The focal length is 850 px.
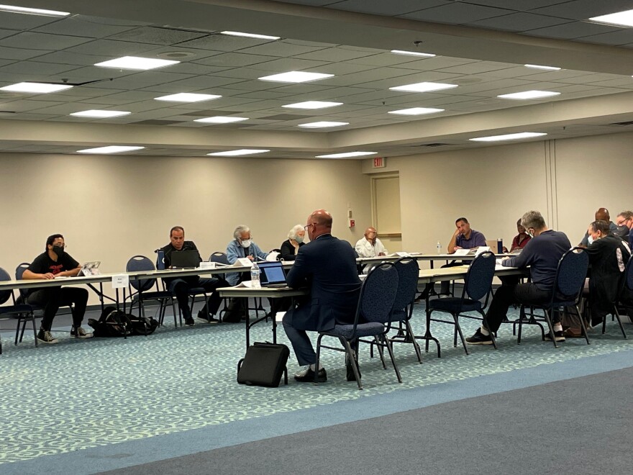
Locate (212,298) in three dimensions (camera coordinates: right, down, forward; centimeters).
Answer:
(-145, 85, 1188)

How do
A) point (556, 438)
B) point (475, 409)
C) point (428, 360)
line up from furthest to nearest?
point (428, 360), point (475, 409), point (556, 438)

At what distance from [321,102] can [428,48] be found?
171 inches

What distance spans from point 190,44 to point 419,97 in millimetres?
4531

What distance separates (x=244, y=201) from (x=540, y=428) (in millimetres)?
12504

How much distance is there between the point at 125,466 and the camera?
4426mm

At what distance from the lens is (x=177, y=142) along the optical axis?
1364cm

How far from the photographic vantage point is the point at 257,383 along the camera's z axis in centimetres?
666

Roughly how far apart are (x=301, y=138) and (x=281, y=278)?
8.08 m

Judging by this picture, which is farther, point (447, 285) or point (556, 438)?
point (447, 285)

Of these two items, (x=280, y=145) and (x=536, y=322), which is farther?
(x=280, y=145)

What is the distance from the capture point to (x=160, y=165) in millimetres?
15875

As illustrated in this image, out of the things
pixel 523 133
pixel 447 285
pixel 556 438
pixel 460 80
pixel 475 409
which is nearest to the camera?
pixel 556 438

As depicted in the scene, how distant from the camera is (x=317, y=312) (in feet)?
21.8

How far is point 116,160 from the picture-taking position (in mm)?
15281

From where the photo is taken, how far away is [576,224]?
1550cm

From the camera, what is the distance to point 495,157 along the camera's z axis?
1669 centimetres

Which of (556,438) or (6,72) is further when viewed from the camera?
(6,72)

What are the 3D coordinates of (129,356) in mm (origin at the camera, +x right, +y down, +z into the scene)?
(-1895, 1208, 8633)

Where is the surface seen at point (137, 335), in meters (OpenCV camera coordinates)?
(-2.19, 1.20, 10.38)

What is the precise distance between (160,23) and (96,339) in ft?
17.2

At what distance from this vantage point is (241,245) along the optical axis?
1209cm

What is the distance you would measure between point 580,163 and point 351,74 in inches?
297
